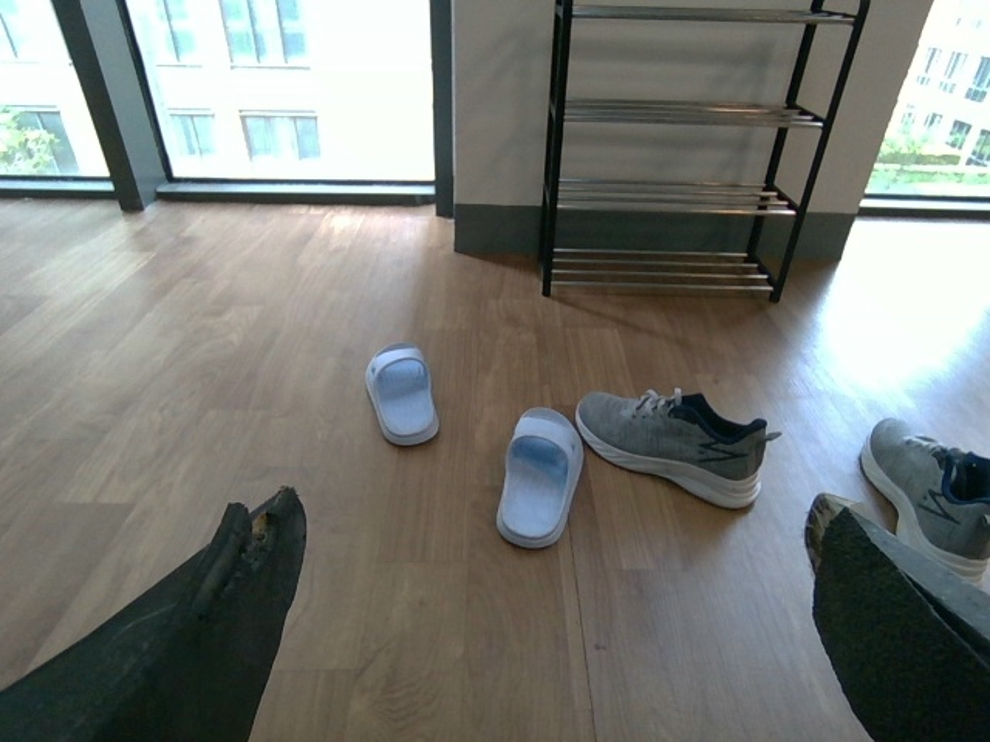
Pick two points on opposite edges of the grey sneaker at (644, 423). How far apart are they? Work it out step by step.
Real size ≈ 25.4 cm
Edges: (582, 399), (757, 469)
Size in the image = √((757 − 582)² + (469 − 399)²) = 188 px
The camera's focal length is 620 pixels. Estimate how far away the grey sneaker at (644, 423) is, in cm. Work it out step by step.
Distance from the camera = focal length × real size / size in the image = 620 × 25.4 / 188 = 83.8 cm
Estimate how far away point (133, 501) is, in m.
0.766
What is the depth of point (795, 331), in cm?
116.0
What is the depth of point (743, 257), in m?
1.474
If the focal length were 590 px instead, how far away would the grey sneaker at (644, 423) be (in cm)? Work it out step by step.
Distance from the camera = focal length × real size / size in the image = 590 × 25.4 / 188 = 79.7 cm
